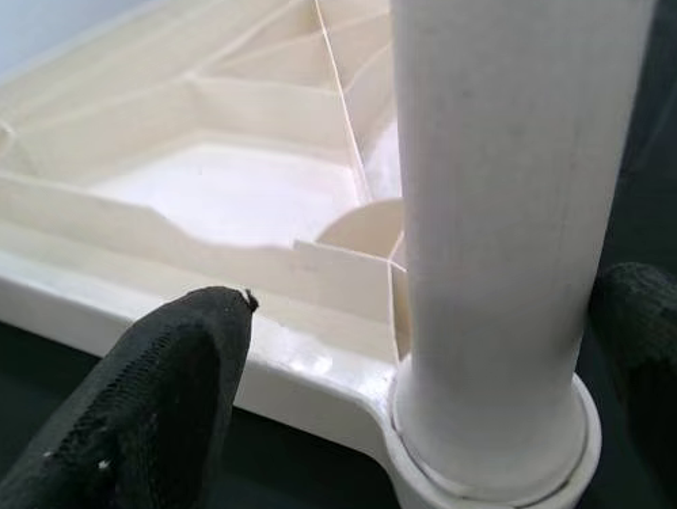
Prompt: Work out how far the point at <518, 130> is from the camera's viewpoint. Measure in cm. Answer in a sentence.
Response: The point at <518, 130> appears at a camera distance of 6.6cm.

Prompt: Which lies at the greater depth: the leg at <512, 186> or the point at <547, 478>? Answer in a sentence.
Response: As for the leg at <512, 186> and the point at <547, 478>, the farther away is the point at <547, 478>.

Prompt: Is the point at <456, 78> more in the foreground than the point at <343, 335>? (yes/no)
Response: yes

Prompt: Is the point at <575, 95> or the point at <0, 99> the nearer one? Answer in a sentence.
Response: Between the point at <0, 99> and the point at <575, 95>, the nearer to the camera turns out to be the point at <575, 95>.

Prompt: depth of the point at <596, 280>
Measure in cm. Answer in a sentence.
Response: In camera coordinates, the point at <596, 280> has a depth of 8.7cm.

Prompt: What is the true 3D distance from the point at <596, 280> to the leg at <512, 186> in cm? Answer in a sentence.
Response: From the point at <596, 280> to the leg at <512, 186> it is 2.8cm.

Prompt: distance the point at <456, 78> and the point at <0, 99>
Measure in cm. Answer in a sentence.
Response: In the real scene, the point at <456, 78> and the point at <0, 99> are separated by 25.1cm, point to point.

